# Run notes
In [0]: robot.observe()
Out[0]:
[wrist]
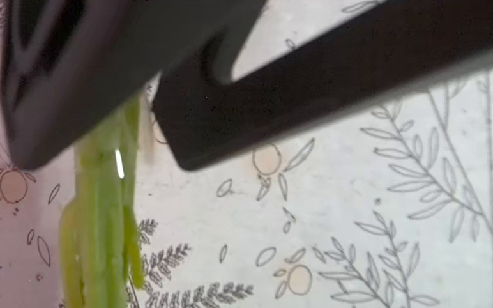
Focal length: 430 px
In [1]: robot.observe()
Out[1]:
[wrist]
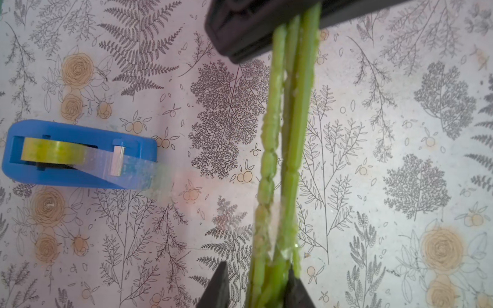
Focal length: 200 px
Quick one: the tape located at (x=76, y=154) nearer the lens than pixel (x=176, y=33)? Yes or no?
yes
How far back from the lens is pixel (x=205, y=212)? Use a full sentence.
Pixel (x=205, y=212) is at a depth of 0.211 meters.
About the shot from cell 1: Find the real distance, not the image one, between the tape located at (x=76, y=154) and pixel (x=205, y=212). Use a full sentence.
The actual distance between the tape located at (x=76, y=154) and pixel (x=205, y=212) is close to 0.122 meters.
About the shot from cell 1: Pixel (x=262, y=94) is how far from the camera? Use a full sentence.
The image puts pixel (x=262, y=94) at a depth of 0.213 meters.
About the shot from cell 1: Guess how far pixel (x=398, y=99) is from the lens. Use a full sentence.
The depth of pixel (x=398, y=99) is 0.197 meters.
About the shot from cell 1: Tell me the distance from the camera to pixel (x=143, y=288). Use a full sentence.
Seen from the camera, pixel (x=143, y=288) lies at a depth of 0.213 meters.
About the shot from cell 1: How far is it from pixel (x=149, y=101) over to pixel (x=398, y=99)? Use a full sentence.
Taking depth into account, pixel (x=149, y=101) and pixel (x=398, y=99) are 0.259 meters apart.
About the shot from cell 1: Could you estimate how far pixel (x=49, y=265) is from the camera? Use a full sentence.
Relative to the camera, pixel (x=49, y=265) sits at a depth of 0.226 meters.
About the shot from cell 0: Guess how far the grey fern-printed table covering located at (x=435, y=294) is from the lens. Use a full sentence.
The camera sees the grey fern-printed table covering located at (x=435, y=294) at a depth of 0.142 meters.
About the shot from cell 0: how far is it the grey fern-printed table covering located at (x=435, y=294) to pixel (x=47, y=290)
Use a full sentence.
distance from the grey fern-printed table covering located at (x=435, y=294) to pixel (x=47, y=290) is roughly 0.109 meters
